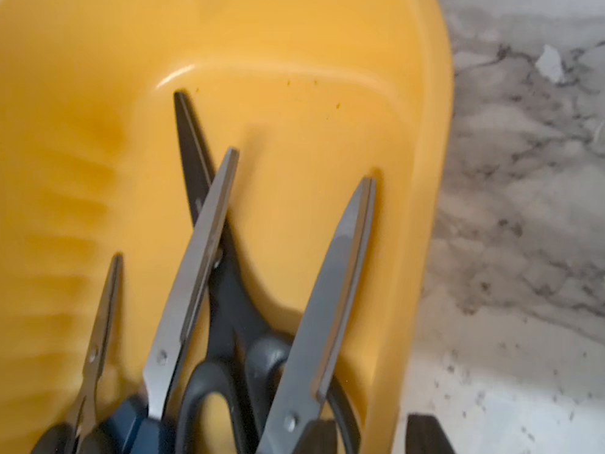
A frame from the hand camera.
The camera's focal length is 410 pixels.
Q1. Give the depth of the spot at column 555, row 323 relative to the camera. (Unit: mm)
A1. Somewhere near 124 mm.

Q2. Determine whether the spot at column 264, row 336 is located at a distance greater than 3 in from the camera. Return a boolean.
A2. true

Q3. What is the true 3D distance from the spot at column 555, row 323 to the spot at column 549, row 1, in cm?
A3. Around 10.6 cm.

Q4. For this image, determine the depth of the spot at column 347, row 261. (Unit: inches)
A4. 5.4 in, roughly.

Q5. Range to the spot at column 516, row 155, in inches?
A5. Maybe 5.3 in.

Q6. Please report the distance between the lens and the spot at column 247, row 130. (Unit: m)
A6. Its depth is about 0.170 m.

